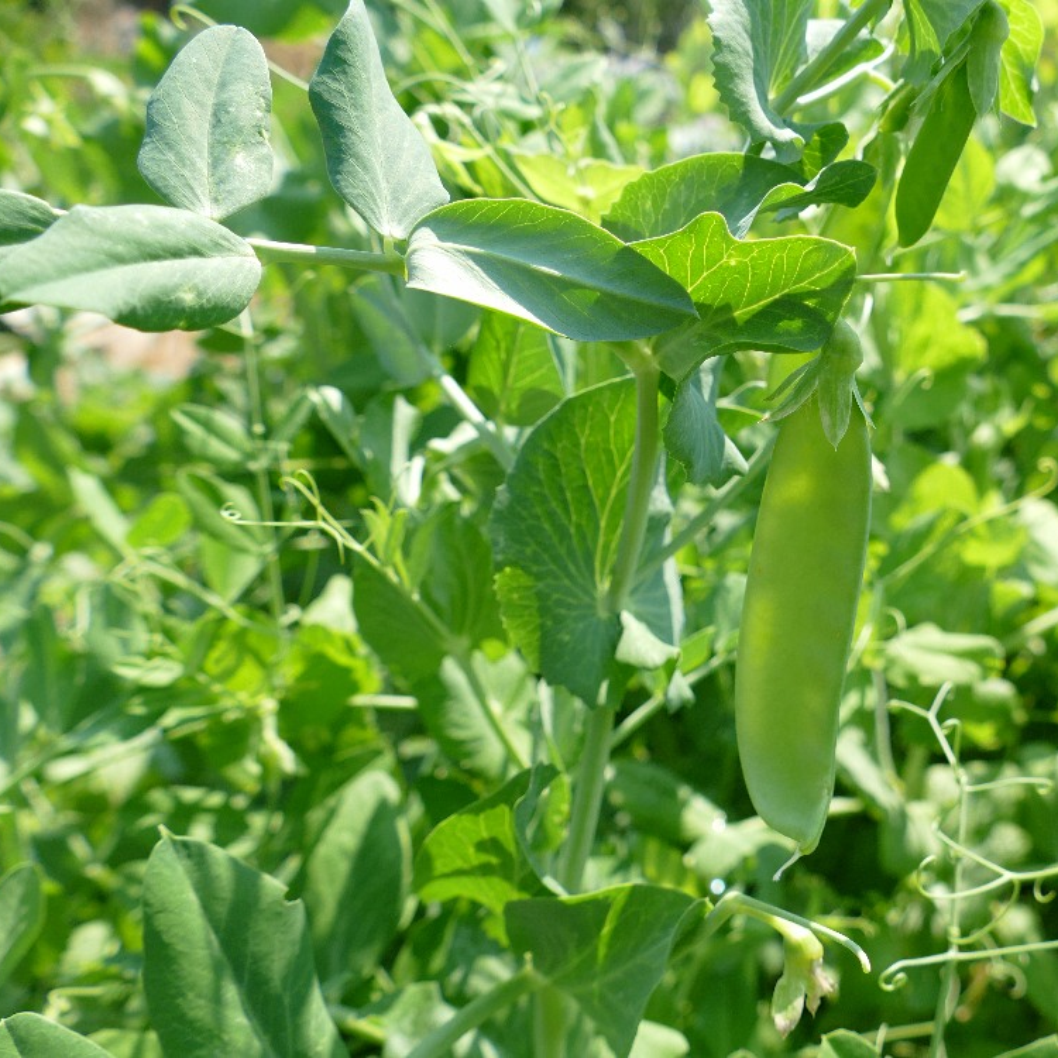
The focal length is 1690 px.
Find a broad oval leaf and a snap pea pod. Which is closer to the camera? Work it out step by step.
Broad oval leaf: pixel (545, 270), depth: about 26.6 cm
Snap pea pod: pixel (801, 618), depth: about 29.4 cm
Depths: 26.6 < 29.4
Closer to the camera: broad oval leaf
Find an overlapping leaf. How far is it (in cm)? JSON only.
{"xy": [749, 291], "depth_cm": 27.7}
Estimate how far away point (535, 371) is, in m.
0.39
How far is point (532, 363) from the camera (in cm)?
39.0
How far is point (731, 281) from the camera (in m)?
0.28
